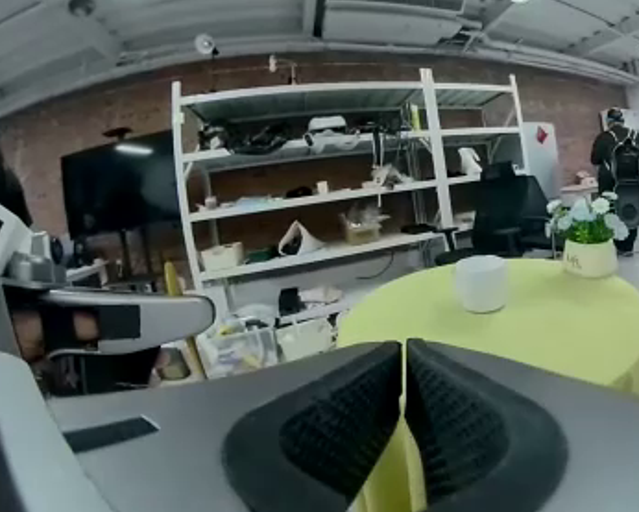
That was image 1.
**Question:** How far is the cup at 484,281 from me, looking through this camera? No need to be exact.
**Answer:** About 48 cm.

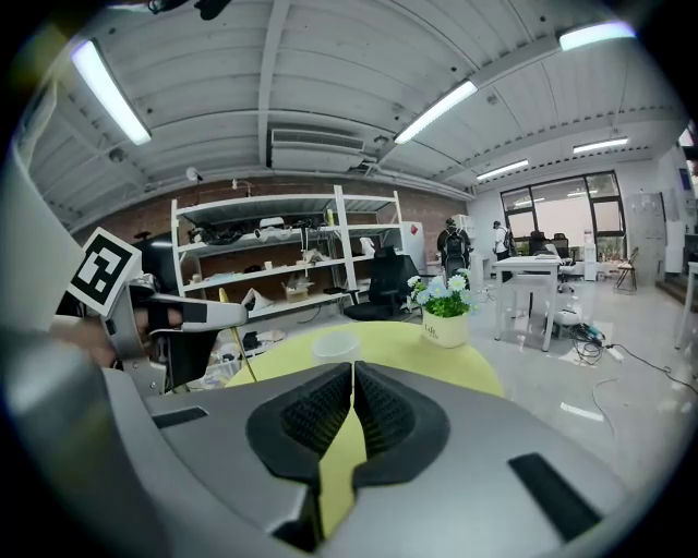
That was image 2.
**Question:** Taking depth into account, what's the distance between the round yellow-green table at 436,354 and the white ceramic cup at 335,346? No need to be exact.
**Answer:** About 26 cm.

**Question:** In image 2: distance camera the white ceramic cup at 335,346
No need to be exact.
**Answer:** About 37 cm.

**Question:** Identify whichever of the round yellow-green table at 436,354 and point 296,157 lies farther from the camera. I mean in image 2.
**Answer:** Point 296,157.

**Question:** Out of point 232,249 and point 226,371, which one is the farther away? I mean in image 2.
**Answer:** Point 232,249.

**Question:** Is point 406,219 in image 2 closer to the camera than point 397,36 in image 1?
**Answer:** No.

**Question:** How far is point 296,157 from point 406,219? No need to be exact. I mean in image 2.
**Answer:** About 264 cm.

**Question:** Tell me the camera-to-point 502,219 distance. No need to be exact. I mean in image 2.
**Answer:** About 394 cm.

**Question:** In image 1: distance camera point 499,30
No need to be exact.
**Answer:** About 243 cm.

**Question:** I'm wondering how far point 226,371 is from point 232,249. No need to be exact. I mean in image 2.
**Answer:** About 158 cm.

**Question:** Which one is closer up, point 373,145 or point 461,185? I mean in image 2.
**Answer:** Point 373,145.

